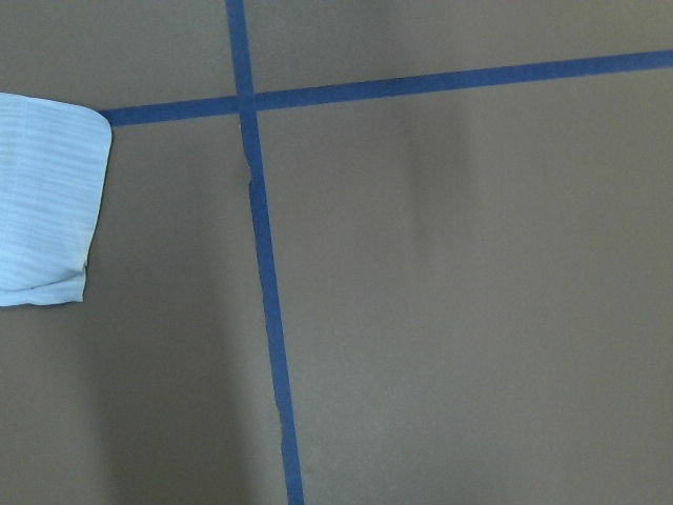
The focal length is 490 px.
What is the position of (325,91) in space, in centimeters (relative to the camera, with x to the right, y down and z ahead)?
(-0.7, -9.3, 28.3)

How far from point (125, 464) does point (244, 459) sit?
0.073 metres

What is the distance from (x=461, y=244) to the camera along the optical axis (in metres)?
0.296

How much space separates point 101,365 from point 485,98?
0.916 ft

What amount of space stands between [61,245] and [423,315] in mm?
217

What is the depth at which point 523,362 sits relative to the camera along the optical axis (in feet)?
1.001

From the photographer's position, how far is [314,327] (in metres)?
0.296

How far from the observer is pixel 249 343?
0.966ft

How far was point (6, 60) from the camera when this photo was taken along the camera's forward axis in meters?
0.273

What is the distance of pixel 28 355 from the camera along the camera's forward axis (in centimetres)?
28.9

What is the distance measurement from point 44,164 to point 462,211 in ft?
0.803

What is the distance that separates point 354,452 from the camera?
12.00 inches

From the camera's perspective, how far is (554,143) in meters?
0.293

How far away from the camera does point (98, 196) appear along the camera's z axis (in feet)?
0.923

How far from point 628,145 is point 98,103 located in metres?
0.315

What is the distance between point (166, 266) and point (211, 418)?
9.7 centimetres

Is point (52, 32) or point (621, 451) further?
point (621, 451)

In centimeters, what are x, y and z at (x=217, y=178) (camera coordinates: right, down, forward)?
(-7.1, -4.3, 28.5)

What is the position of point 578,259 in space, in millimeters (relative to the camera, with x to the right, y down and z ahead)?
(149, 5, 301)

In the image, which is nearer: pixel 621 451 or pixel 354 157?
pixel 354 157

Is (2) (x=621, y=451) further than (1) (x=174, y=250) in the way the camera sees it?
Yes
